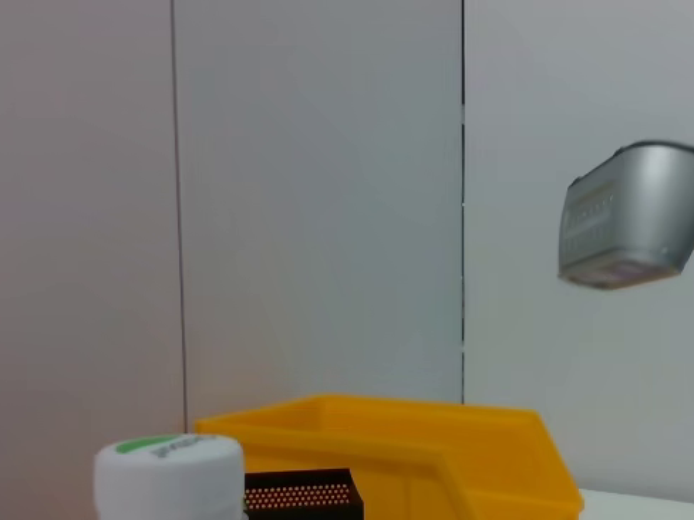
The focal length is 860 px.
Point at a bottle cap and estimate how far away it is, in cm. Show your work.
Location: (165, 489)
Endpoints: (95, 489), (243, 489)
Size in the image = 243 − 95 = 148 px
Physical size ≈ 3.1 cm
Depth = focal length × physical size ÷ size in the image = 860 × 3.1 ÷ 148 = 18.0 cm
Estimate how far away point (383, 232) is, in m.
0.784
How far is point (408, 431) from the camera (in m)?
0.631
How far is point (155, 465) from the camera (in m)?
0.182
